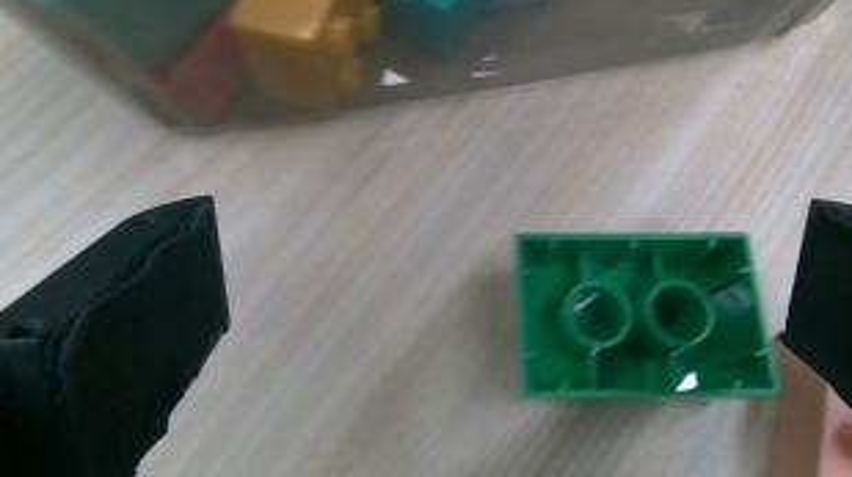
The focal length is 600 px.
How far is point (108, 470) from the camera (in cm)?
6.2
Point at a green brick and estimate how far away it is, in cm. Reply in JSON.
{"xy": [641, 315], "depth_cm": 11.7}
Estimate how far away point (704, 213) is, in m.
0.15
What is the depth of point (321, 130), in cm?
15.7
